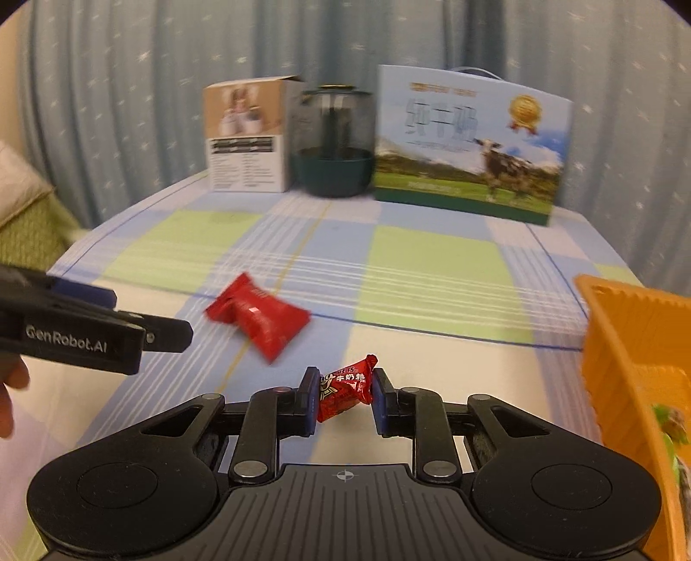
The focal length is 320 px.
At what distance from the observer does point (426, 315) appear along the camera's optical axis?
252mm

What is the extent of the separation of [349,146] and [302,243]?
0.19 meters

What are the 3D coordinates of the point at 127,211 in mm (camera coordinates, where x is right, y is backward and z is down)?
(-366, -445, -148)

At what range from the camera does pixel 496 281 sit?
0.960ft

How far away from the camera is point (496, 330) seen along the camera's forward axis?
0.24 metres

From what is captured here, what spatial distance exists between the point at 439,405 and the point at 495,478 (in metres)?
0.03

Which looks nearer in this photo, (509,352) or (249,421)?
(249,421)

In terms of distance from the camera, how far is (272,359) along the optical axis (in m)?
0.21

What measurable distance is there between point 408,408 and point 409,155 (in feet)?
1.30

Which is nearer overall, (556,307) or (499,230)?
(556,307)

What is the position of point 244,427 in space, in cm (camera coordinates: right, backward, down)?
(-2.4, -7.1, 3.1)

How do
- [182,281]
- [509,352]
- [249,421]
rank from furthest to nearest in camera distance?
[182,281]
[509,352]
[249,421]

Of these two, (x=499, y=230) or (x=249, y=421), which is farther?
(x=499, y=230)

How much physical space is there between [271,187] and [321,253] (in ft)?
0.71

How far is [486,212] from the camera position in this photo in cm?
42.7

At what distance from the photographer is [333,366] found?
211 millimetres

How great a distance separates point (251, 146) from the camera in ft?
1.45

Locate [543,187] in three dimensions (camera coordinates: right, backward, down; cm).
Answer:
(28.7, -38.5, -16.0)

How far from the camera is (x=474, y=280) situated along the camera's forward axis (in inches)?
11.57

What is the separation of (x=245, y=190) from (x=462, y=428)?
0.49 m

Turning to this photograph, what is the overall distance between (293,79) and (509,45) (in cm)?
39.4

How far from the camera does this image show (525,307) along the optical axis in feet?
0.85

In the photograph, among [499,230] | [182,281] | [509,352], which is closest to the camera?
[509,352]
